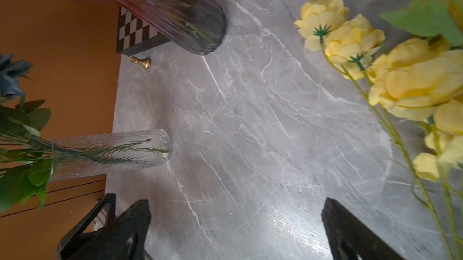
Asked to hand over the left-hand one of the two as seen in the picture, which would you give, the yellow carnation @ (322, 12) or the vase @ (98, 154)?
the vase

Suppose another picture is butted against this photo's right edge. Is the vase @ (98, 154) nearer that shared border than the opposite edge?
no

From the wrist camera's view, if the gripper slides left, is it moving toward or away from the yellow carnation @ (322, 12)?
away from

If the yellow carnation @ (322, 12) and the vase @ (98, 154) swapped places, would the yellow carnation @ (322, 12) end up farther from the camera than it is now?
yes

Suppose a radar at the camera lens pinged once. Would the echo off the vase @ (98, 154) arrive before the echo off the yellow carnation @ (322, 12)?
no

